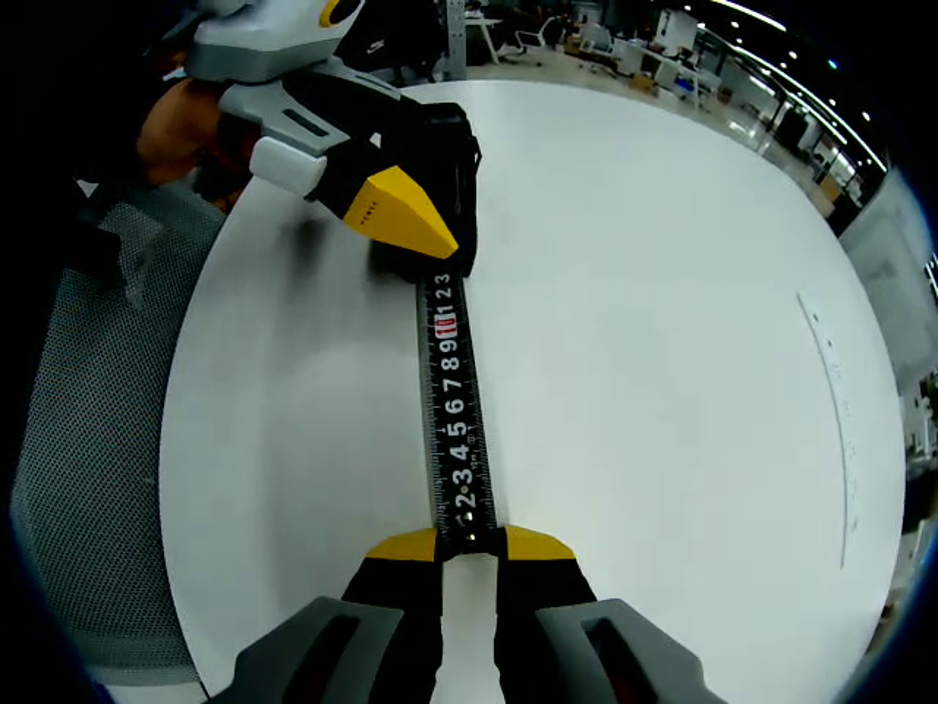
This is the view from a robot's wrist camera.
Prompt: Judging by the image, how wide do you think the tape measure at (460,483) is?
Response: 0.022 m or so.

